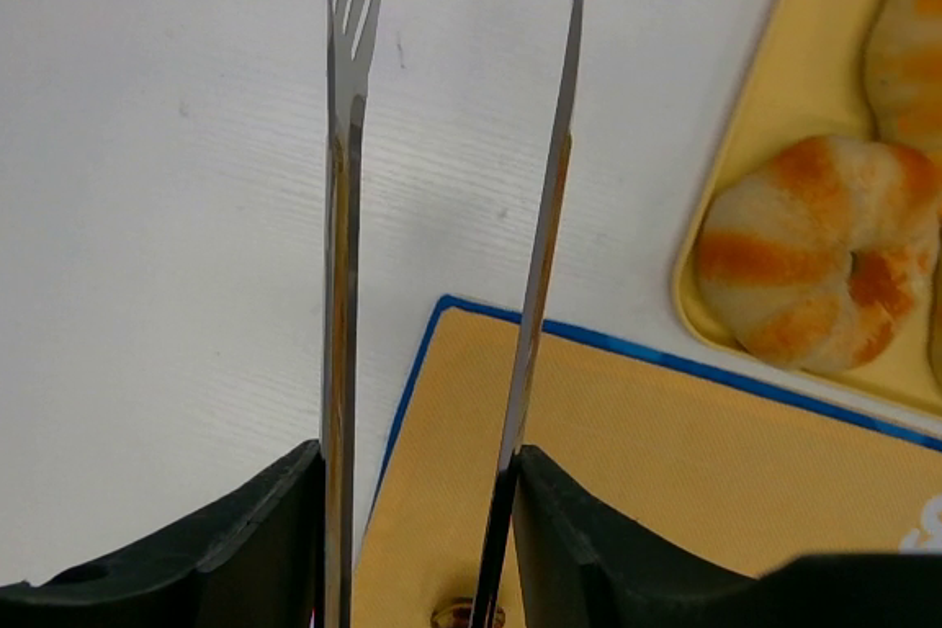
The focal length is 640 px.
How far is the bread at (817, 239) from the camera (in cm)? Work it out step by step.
Actual size ≈ 10.3 cm
Edge pixels: (799, 367), (832, 136)
Apparent size = √((832 − 799)² + (367 − 136)²) = 233 px
Depth = focal length × actual size / apparent size = 640 × 10.3 / 233 = 28.3 cm
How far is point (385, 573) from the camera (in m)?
0.358
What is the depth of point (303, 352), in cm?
33.2
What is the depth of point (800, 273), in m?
0.273
